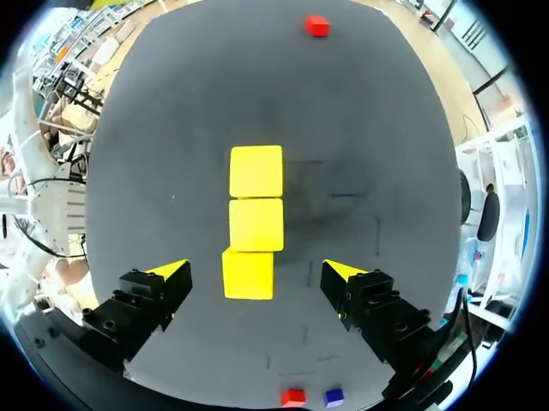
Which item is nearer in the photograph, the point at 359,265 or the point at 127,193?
the point at 359,265

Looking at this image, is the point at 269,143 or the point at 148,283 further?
the point at 269,143

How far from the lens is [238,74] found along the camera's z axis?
20.3 centimetres

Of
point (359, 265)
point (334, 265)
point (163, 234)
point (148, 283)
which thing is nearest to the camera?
point (148, 283)

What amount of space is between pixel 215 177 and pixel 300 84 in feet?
0.522

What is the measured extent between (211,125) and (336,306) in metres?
0.216

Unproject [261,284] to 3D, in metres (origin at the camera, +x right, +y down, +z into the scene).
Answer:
(-0.001, 0.052, 0.102)

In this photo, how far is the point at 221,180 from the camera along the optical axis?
0.195 metres

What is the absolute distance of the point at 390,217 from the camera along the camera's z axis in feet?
0.581

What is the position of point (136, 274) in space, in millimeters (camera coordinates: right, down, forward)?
(-61, 36, 66)

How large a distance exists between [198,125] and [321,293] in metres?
0.248

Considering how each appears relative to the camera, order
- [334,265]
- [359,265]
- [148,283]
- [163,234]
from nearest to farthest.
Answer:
1. [148,283]
2. [334,265]
3. [359,265]
4. [163,234]

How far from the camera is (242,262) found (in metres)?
0.103

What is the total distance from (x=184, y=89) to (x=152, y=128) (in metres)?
0.073

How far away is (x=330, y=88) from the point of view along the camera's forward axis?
0.627ft

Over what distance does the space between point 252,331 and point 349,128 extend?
0.908 ft

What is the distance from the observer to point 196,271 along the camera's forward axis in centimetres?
19.2

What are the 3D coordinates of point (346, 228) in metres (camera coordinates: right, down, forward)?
(0.090, 0.031, 0.182)

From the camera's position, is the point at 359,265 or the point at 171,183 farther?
the point at 171,183

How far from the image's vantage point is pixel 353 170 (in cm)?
18.4

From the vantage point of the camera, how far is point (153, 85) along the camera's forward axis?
0.215 meters

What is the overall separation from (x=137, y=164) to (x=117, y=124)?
110mm

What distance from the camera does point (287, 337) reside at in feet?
0.586
